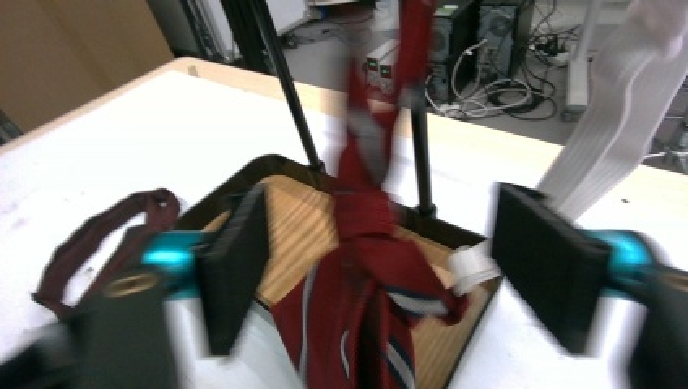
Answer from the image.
Prompt: Could you estimate how much farther the point at (x=440, y=237) is from the camera than the point at (x=419, y=107)?
Response: 6.0cm

Prompt: Given the point at (x=492, y=329) and the point at (x=276, y=205), return the one farther from the camera.
Response: The point at (x=276, y=205)

Prompt: Say the depth of the point at (x=632, y=188).
Response: 25.2cm

Prompt: The point at (x=90, y=80) or the point at (x=513, y=41), farther from camera?
Response: The point at (x=90, y=80)

Prompt: The point at (x=276, y=205) and the point at (x=90, y=80): distance?
Response: 182.5cm

Prompt: I need the actual distance from the point at (x=632, y=188) to the point at (x=419, y=107), not the on-screen one.
Response: 20.1cm

